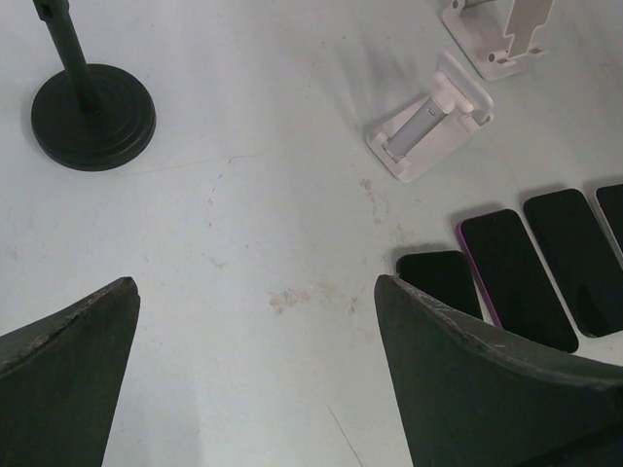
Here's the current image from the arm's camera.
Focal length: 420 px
Query: Given the gripper's current pointing direction, how far ahead of the fingertips is the dark phone at (435, 271)?
a. 22 centimetres
b. 35 centimetres
c. 14 centimetres
d. 56 centimetres
Result: c.
Query: Quick one: fingertip distance to the black stand at (93, 112)?
a. 21 centimetres
b. 31 centimetres
c. 46 centimetres
d. 14 centimetres
Result: b.
Query: Is 20 centimetres more than the distance from the fingertips to the white folding stand at (412, 141)?
a. Yes
b. No
Result: b.
Query: Is the dark phone at (435, 271) leftward or rightward of the gripper?
a. left
b. right
Result: b.
